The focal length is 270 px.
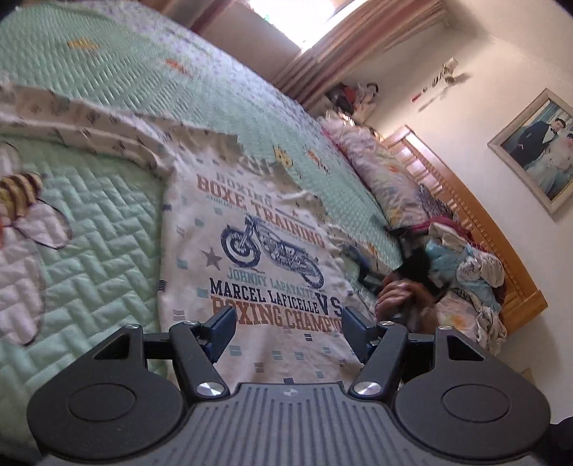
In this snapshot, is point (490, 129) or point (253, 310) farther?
point (490, 129)

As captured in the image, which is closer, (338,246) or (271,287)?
(271,287)

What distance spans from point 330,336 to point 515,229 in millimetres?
1649

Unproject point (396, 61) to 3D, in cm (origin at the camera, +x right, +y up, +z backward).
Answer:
(109.9, 192.3, -212.8)

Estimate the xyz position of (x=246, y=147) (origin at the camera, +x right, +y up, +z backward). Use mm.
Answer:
(-92, 209, -532)

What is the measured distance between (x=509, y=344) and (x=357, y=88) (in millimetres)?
2472

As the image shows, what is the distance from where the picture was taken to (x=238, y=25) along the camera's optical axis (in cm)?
164.9

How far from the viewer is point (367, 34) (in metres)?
1.84

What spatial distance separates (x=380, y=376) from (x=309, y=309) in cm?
28.3

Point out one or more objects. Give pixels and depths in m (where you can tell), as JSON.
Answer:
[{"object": "green quilted bedspread", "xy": [104, 251], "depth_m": 0.180}, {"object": "white T-shirt", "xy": [251, 258], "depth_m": 0.314}, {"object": "wooden headboard", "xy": [466, 201], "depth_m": 1.420}, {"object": "striped cloth", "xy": [18, 194]}]

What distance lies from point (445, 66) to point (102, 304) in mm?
2710

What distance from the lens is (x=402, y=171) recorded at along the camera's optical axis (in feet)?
4.56

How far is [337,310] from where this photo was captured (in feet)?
1.27

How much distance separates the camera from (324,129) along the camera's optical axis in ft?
5.57

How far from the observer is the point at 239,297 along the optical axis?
265 millimetres

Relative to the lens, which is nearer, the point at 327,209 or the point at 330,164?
the point at 327,209

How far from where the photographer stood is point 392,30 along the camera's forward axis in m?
1.79

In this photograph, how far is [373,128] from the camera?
2258 mm
